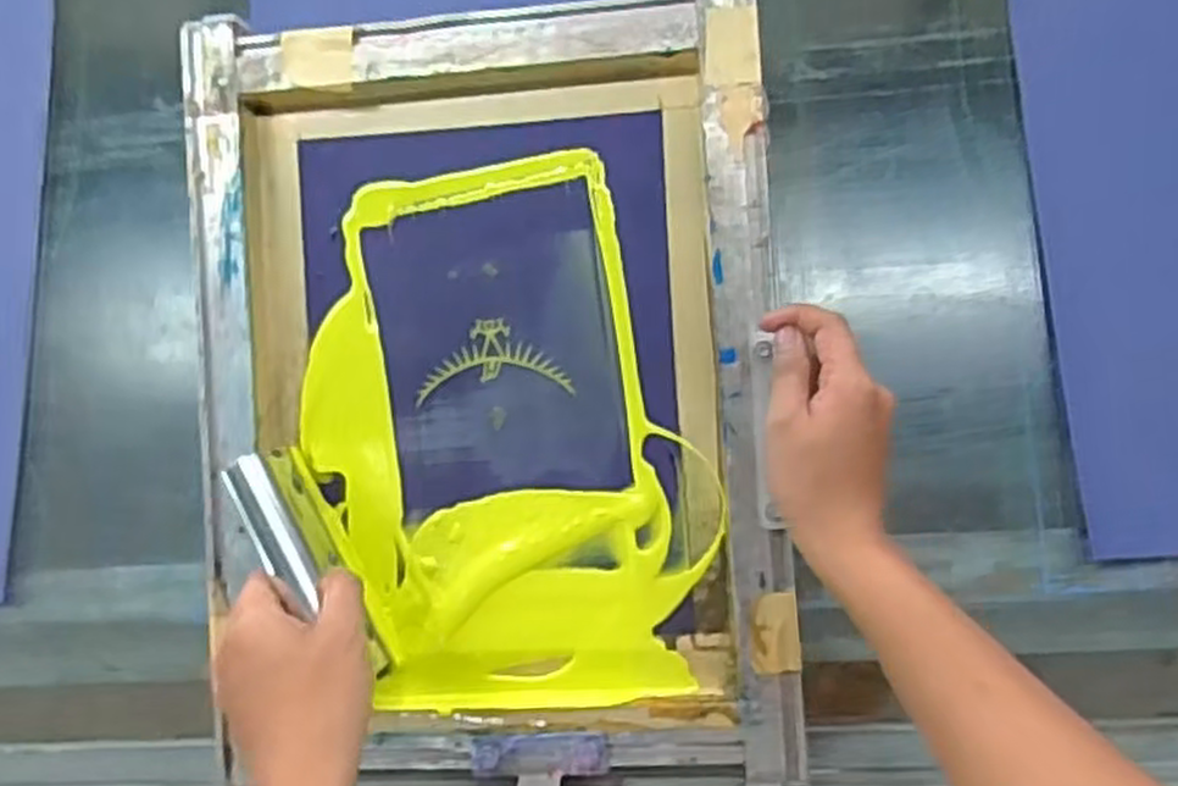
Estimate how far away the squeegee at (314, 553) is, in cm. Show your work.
Edge pixels: (267, 455), (378, 679)
Physical size ≈ 14.8 cm
Apparent size = √((378 - 267)² + (679 - 455)²) = 250 px
Focal length ≈ 930 px
Distance = focal length × physical size / apparent size = 930 × 14.8 / 250 = 55.1 cm
